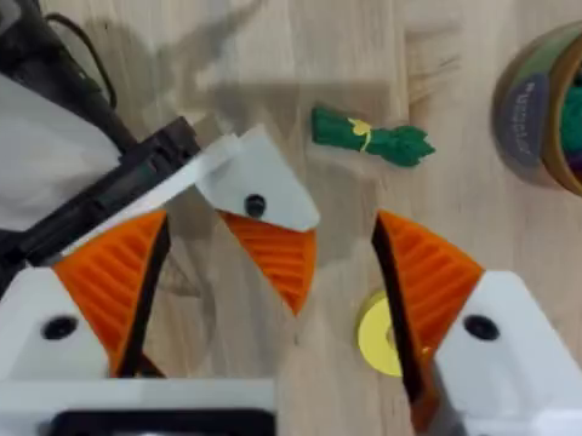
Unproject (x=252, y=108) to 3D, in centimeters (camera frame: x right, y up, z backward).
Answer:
(-3.3, 9.4, -37.6)

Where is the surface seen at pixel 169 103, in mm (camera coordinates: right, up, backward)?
(-104, 98, -369)

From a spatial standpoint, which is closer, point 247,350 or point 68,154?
point 68,154

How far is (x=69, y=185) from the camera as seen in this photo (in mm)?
179

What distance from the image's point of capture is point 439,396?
11.4cm

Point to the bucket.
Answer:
(568, 109)

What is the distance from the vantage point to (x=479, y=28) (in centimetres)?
37.5

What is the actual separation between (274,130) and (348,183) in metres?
0.082

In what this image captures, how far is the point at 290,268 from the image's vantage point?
0.233m

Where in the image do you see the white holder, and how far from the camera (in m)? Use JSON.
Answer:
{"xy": [260, 182], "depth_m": 0.208}

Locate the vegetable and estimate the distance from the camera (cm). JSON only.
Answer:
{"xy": [369, 137], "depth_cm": 36.8}

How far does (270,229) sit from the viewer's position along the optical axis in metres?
0.227

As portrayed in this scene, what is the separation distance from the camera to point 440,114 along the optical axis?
391mm

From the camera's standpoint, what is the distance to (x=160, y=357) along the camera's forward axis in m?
0.430

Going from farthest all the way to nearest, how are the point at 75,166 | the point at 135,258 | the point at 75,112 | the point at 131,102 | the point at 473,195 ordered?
the point at 473,195 > the point at 131,102 > the point at 75,112 > the point at 75,166 > the point at 135,258

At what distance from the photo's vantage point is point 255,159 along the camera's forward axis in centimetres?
20.4

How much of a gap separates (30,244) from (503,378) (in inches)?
7.63

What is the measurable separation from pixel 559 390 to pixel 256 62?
32.1cm

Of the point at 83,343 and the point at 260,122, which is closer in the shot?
the point at 83,343

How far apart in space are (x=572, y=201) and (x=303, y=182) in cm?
24.7
